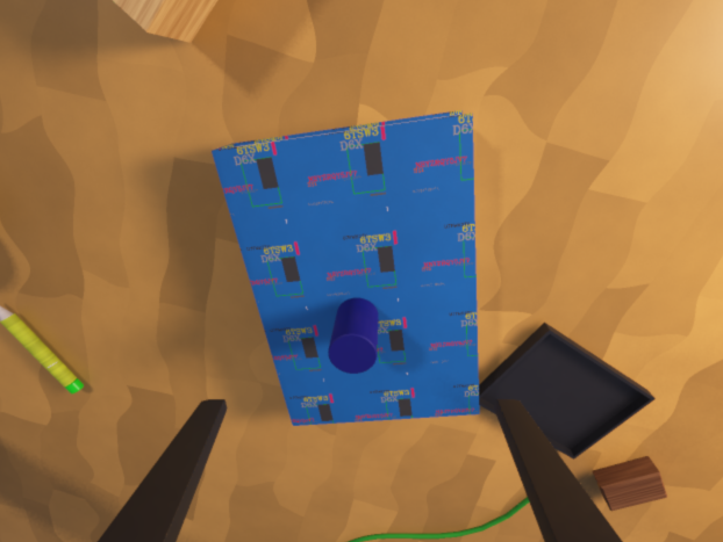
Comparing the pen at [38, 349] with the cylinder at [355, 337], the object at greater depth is the pen.
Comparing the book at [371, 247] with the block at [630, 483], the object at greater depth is the block.
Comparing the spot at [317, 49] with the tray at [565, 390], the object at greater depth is the tray at [565, 390].
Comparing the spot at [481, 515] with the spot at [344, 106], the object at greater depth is the spot at [481, 515].
